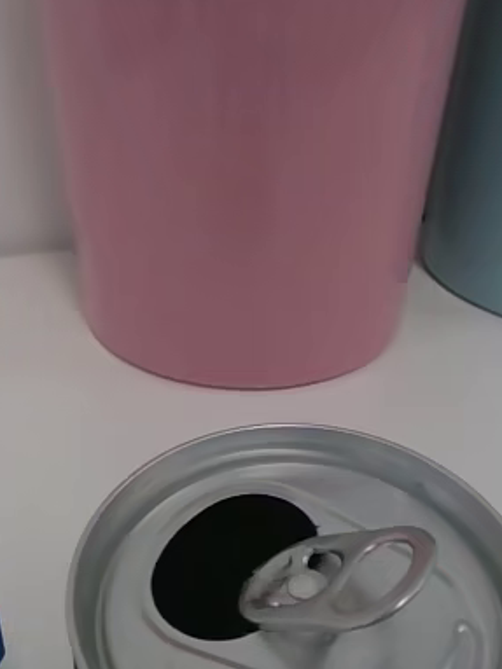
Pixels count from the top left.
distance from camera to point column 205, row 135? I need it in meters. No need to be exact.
0.23 meters
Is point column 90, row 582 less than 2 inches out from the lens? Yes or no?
no
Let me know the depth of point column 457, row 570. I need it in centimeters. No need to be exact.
8 centimeters
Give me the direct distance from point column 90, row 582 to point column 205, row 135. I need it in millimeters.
180 millimeters
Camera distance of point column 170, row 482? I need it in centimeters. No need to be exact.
9 centimeters
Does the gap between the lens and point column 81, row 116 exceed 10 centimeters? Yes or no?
yes
